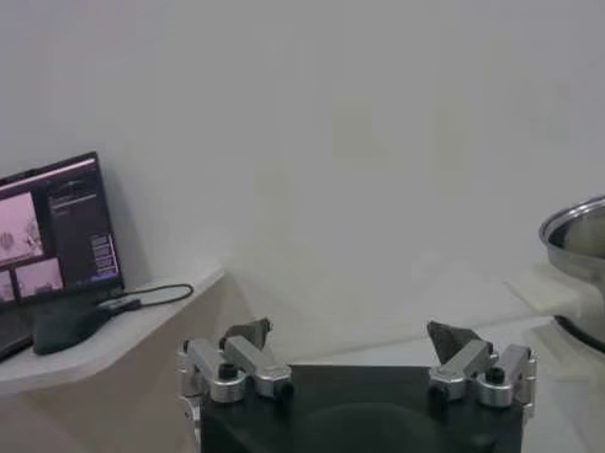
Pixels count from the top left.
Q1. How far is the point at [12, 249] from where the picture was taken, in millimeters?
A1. 765 millimeters.

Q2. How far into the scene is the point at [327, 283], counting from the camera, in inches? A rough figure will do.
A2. 27 inches.

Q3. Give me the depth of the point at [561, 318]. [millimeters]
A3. 319 millimeters.

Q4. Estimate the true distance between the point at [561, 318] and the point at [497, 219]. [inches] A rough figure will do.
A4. 13 inches.

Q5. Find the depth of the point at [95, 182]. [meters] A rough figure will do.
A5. 0.73 meters.

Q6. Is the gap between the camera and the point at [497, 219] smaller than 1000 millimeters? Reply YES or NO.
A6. YES.

